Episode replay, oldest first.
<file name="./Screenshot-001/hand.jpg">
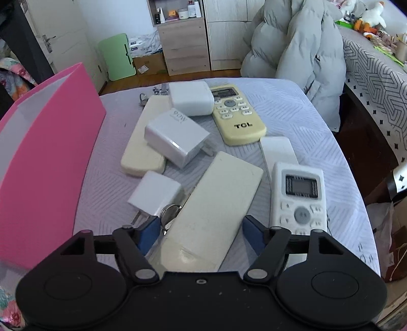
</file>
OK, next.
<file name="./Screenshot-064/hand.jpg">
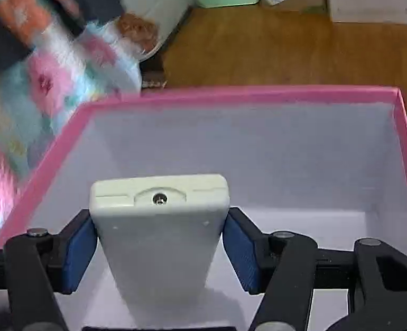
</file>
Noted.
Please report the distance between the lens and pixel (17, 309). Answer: The depth is 6.2 centimetres.
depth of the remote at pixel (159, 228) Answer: About 12.7 centimetres.
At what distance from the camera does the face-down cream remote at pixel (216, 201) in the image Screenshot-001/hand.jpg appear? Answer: I'd say 16.4 centimetres.
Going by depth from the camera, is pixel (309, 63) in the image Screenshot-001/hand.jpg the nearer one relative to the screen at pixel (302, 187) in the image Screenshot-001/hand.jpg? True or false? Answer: false
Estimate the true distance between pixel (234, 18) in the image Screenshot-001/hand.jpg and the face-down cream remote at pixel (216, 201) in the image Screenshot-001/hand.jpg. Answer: It comes to 183.7 centimetres.
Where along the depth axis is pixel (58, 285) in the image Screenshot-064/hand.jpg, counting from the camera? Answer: About 9.5 centimetres from the camera.
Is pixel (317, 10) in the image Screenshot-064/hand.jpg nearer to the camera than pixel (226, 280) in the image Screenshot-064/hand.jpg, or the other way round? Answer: Pixel (226, 280) in the image Screenshot-064/hand.jpg is in front.
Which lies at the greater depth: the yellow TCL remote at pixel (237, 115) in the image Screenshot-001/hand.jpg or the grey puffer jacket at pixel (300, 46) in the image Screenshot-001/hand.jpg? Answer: The grey puffer jacket, I'd say.
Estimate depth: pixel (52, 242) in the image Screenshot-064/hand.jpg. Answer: 10.0 centimetres or so.
